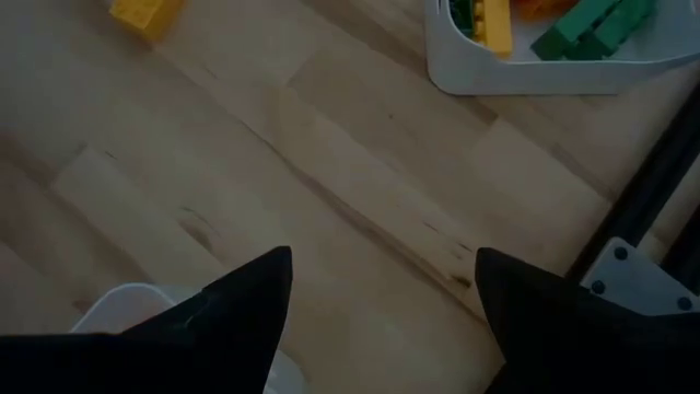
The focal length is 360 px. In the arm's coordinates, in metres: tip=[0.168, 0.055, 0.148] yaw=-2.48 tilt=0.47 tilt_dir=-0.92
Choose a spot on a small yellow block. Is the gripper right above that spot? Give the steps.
Small yellow block: pixel (147, 15)
Where the gripper would land: (366, 247)
Gap right in the image ≈ -0.172 m
Gap up in the image ≈ 0.177 m
Image right, in the arm's axes = (cos(yaw), sin(yaw)) = (cos(-2.48), sin(-2.48)) = (-0.789, -0.614)
Image up, in the arm's axes = (-sin(yaw), cos(yaw)) = (0.614, -0.789)
Move = gap right * image right + gap up * image up = -0.172 * (-0.789, -0.614) + 0.177 * (0.614, -0.789) = (0.244, -0.034) m
Goal = tip + move = (0.168, 0.055) + (0.244, -0.034) = (0.412, 0.021) m
Distance to move = sqrt(0.244^2 + (-0.034)^2) = 0.246 m
Lined up (within 0.02 m)? 0.246 >= 0.02, so no
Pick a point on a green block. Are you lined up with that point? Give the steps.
Green block: pixel (602, 42)
Where the gripper would land: (366, 247)
Gap right in the image ≈ 0.176 m
Gap up in the image ≈ 0.154 m
Image right, in the arm's axes = (cos(yaw), sin(yaw)) = (cos(-2.48), sin(-2.48)) = (-0.789, -0.614)
Image up, in the arm's axes = (-sin(yaw), cos(yaw)) = (0.614, -0.789)
Move = gap right * image right + gap up * image up = 0.176 * (-0.789, -0.614) + 0.154 * (0.614, -0.789) = (-0.044, -0.230) m
Goal = tip + move = (0.168, 0.055) + (-0.044, -0.230) = (0.124, -0.175) m
Distance to move = sqrt((-0.044)^2 + (-0.230)^2) = 0.234 m
Lined up (within 0.02 m)? 0.234 >= 0.02, so no
